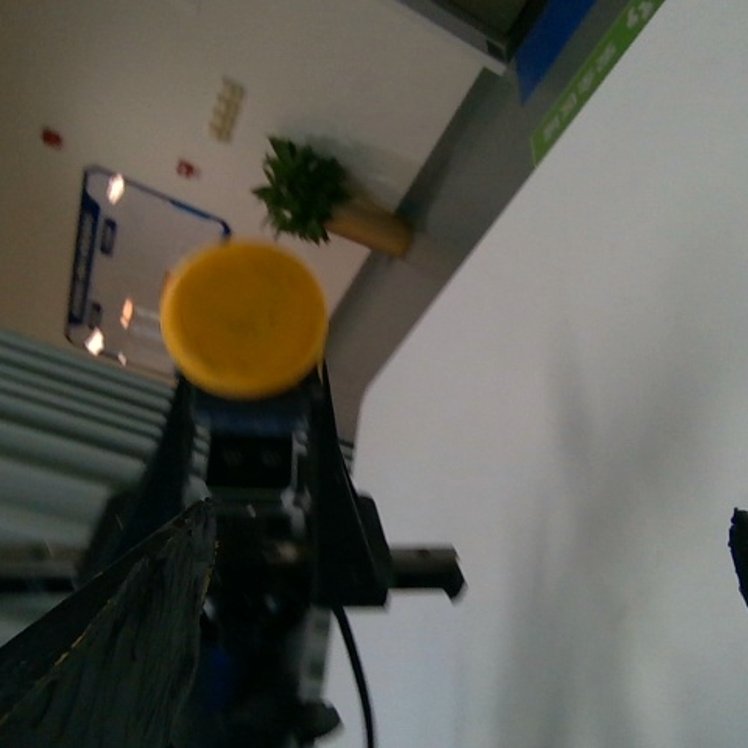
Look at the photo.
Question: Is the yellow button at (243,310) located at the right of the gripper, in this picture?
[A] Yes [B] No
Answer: [B]

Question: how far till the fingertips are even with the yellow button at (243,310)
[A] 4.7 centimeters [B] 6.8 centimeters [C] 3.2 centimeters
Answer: [A]

